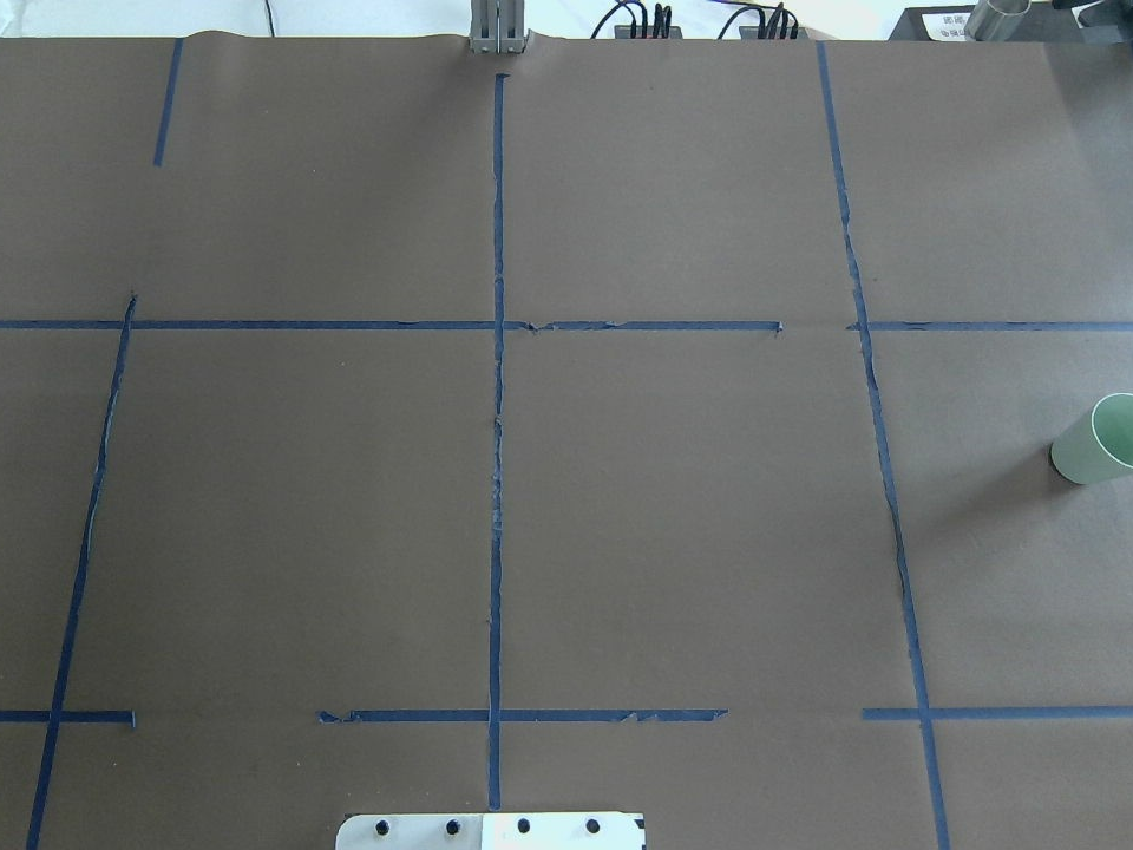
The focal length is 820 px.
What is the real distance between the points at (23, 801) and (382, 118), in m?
0.802
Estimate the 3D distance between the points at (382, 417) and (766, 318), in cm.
43.2
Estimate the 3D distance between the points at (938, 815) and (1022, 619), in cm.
20.5
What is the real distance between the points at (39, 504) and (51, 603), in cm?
10.4
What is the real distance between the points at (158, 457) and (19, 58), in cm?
58.2
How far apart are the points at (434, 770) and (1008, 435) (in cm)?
67.2
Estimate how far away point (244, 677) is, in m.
0.767
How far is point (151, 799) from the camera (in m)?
0.732
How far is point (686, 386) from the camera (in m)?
0.873
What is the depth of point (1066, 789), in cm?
73.9
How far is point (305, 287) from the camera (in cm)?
91.9
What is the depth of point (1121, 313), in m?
0.906
